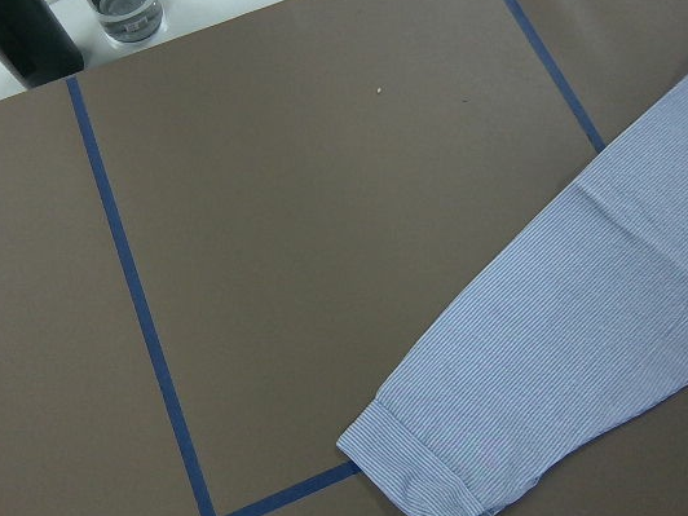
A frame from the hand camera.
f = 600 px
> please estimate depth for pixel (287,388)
0.457 meters.
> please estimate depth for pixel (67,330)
0.470 meters.
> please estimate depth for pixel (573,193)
0.500 meters.
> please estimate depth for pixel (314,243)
0.489 meters.
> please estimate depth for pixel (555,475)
0.439 meters.
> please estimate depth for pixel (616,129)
0.517 meters.
